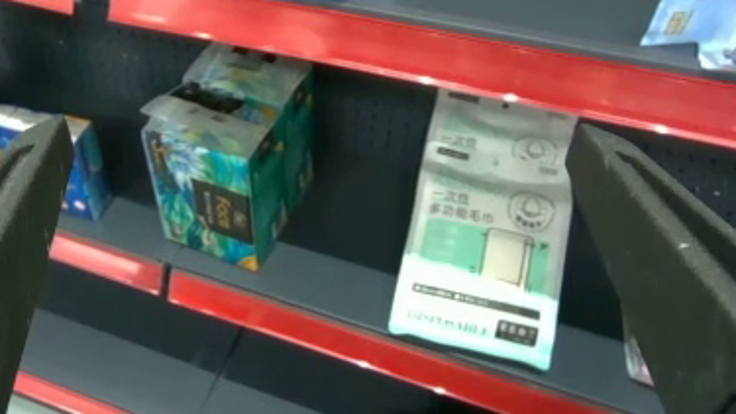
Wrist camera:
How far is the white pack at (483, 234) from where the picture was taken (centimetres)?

73.4 cm

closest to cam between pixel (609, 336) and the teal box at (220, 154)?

the teal box at (220, 154)

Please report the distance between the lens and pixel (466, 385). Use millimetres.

719 mm

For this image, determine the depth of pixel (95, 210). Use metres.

0.757 m

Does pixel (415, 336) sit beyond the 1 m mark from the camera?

no

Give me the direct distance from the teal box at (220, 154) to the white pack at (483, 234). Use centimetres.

30.1 cm

